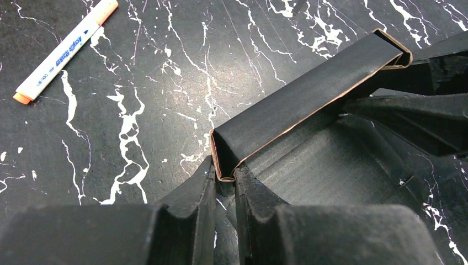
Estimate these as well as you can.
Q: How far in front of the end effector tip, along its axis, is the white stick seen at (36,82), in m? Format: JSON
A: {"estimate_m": 0.073}
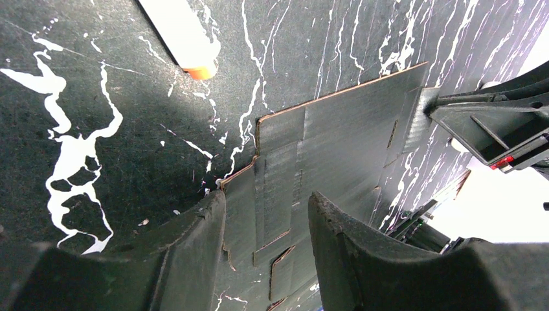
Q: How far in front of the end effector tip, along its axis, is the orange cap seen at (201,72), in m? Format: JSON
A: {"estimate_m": 0.007}
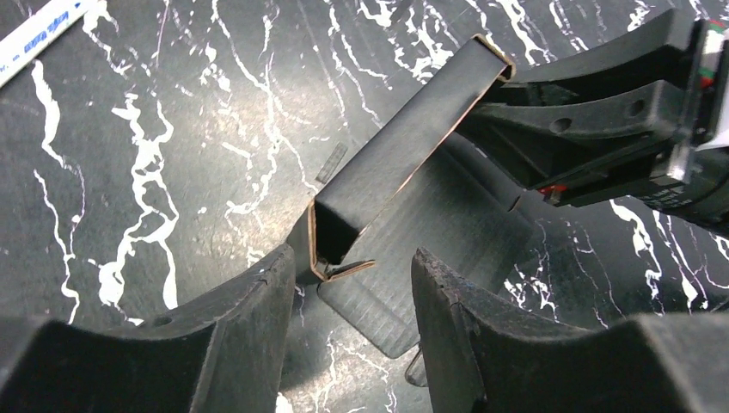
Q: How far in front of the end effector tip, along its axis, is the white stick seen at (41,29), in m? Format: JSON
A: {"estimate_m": 0.119}
